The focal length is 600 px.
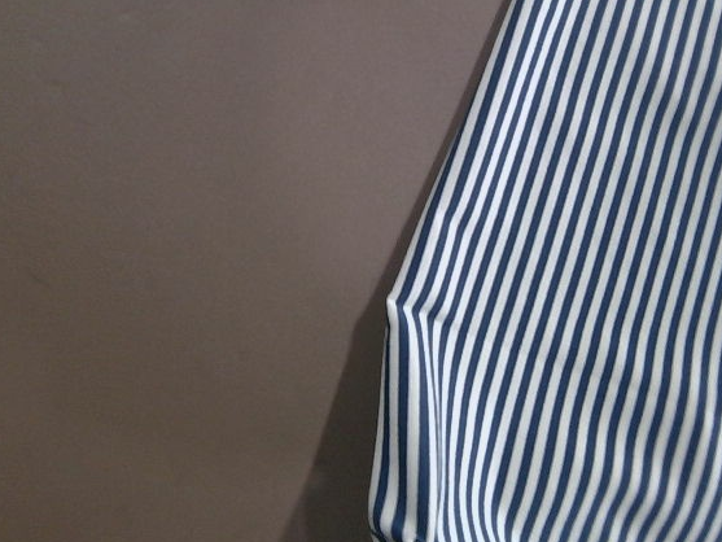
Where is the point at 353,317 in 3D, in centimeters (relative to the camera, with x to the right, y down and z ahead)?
(-0.3, 1.5, 20.1)

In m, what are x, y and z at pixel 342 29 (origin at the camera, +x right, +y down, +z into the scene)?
(-0.006, -0.084, 0.209)

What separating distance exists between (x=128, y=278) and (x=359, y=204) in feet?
0.261

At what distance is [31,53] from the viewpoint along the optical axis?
20.6 cm

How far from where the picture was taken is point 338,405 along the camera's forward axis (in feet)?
0.651

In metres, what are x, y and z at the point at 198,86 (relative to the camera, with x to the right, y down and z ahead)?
(-0.055, -0.063, 0.206)

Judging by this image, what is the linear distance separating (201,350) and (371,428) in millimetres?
61

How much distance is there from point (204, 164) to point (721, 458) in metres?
0.201

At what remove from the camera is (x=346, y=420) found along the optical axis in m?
0.198

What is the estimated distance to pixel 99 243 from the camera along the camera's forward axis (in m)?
0.201

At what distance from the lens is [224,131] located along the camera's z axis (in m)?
0.205

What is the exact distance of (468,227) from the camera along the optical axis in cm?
20.3

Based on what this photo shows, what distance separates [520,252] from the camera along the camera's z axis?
204 mm

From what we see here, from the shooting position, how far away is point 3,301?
199 mm

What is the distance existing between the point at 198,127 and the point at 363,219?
0.209 ft

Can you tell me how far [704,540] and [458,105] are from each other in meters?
0.169

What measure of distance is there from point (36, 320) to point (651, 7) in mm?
239

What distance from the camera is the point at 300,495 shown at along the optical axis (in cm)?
19.6
